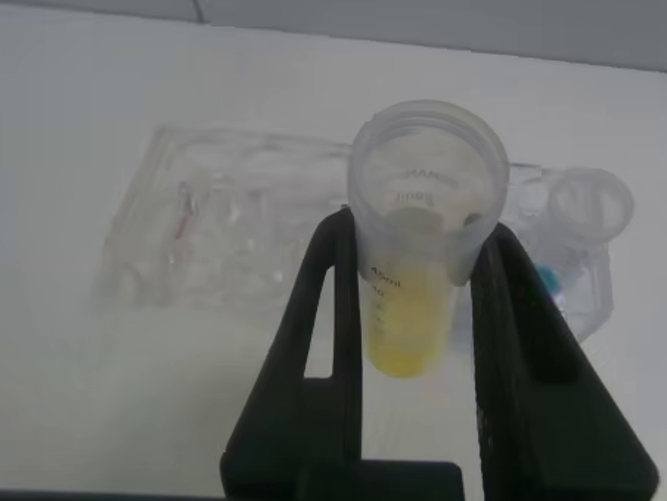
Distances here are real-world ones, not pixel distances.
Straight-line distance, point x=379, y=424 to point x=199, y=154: 224 millimeters.
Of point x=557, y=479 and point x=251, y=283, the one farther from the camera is point x=251, y=283.
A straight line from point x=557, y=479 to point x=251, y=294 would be 245 millimeters long.
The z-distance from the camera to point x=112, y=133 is 368 millimeters.
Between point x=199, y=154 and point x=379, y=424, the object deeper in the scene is point x=199, y=154.
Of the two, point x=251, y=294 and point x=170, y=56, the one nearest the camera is point x=251, y=294.
